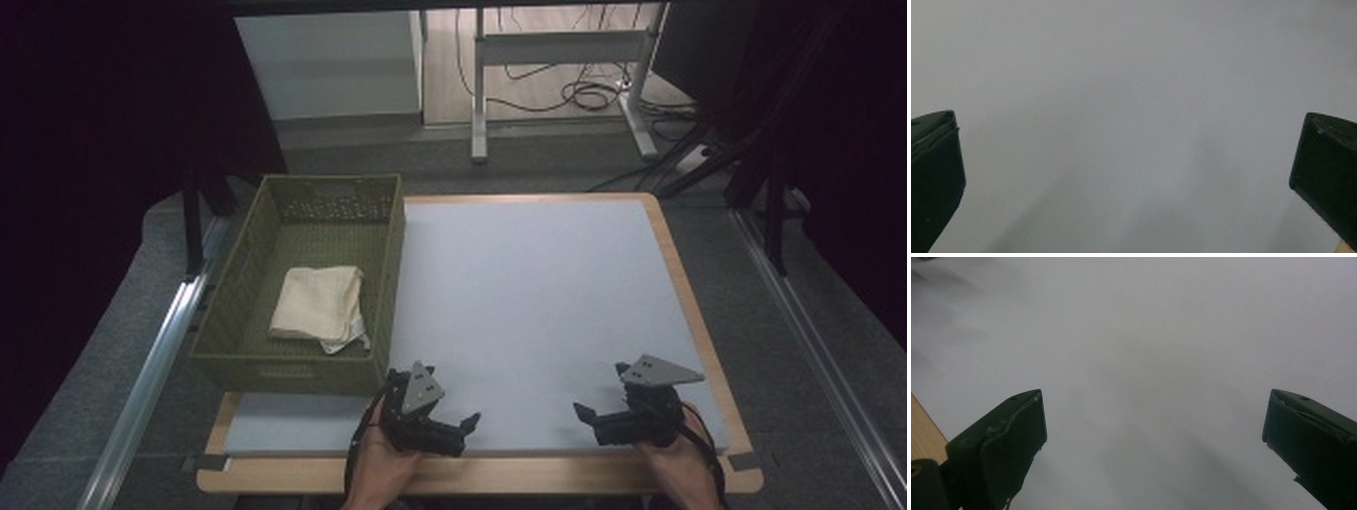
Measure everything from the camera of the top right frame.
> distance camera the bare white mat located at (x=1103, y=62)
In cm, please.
Roughly 16.8 centimetres.
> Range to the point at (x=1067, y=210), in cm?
Roughly 12.1 centimetres.
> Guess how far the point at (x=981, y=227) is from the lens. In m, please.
Roughly 0.114 metres.
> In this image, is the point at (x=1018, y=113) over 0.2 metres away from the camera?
No.
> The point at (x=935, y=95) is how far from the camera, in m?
Roughly 0.148 metres.
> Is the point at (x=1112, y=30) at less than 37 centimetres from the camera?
Yes.
